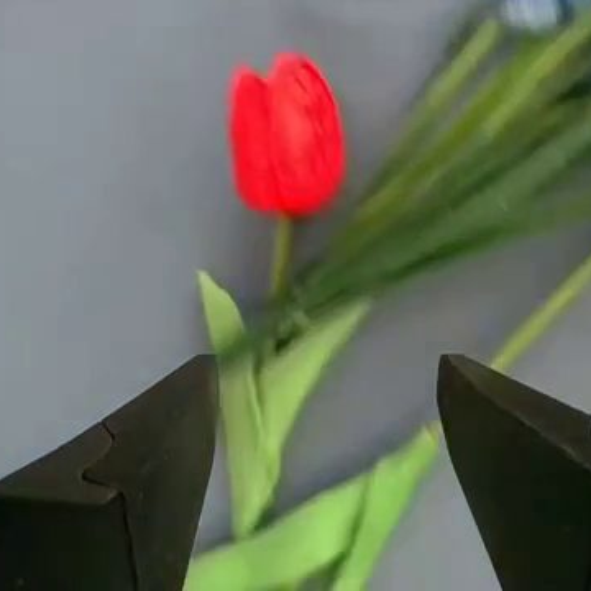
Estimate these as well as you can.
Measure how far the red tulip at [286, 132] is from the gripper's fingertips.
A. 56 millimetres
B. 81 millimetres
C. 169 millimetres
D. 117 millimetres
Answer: B.
